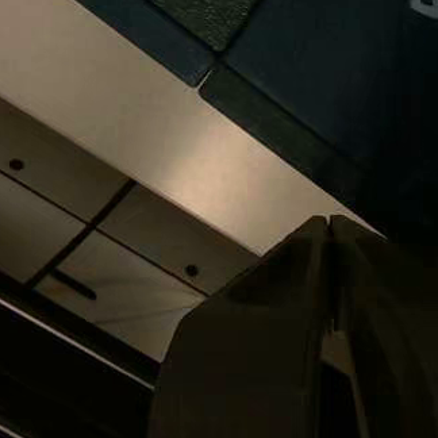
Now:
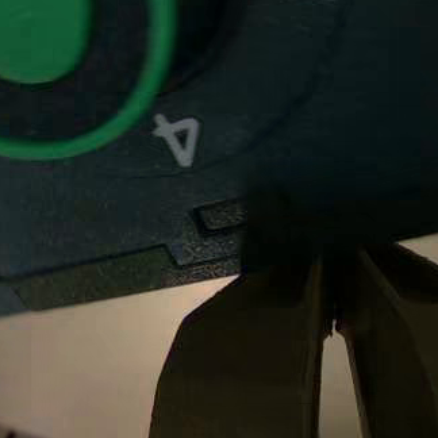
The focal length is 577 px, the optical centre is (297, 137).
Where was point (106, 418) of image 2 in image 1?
[282, 173]
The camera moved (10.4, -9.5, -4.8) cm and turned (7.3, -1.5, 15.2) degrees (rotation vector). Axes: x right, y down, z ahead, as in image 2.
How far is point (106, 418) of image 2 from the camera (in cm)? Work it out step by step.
Match in image 1: (282, 173)
Lens distortion: small
Corrected for the turn = (282, 173) rotated by (-7.3, 1.5, -15.2) degrees = (317, 248)
Shift in x = 317 - 106 = 211 px
Pixels from centre = 317 - 297 = 20 px
Depth = (focal length × move right - pixels from centre × move ahead) / shift = (577 × 10.4 - 20 × (-4.8)) / 211 = (6000.8 - (-96)) / 211 = 6096.8 / 211 = 28.9 cm
